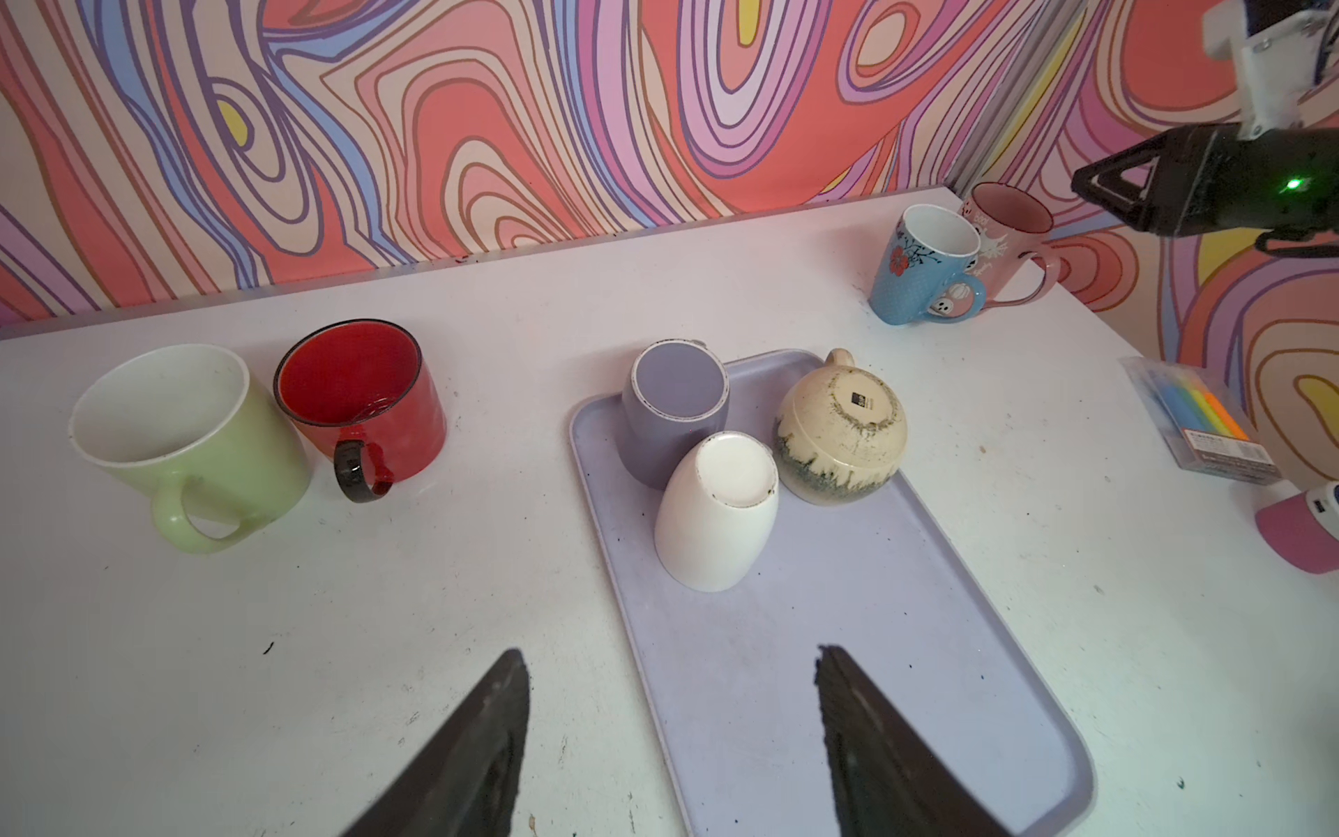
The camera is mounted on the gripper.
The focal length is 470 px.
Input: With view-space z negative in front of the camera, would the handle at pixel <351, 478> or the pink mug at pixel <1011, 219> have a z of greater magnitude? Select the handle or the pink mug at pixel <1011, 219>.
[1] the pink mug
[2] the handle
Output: 1
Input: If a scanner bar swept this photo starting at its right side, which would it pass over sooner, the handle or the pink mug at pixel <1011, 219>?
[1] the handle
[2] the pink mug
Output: 2
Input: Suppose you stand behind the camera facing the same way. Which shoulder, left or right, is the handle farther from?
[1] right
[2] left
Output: 1
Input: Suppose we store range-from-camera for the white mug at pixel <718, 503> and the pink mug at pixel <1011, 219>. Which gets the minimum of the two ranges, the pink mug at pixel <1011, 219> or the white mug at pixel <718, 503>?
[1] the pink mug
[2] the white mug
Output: 2
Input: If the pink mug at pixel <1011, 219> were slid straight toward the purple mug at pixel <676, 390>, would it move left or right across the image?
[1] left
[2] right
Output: 1
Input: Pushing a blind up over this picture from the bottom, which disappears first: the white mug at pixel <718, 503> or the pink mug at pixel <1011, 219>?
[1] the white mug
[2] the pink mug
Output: 1
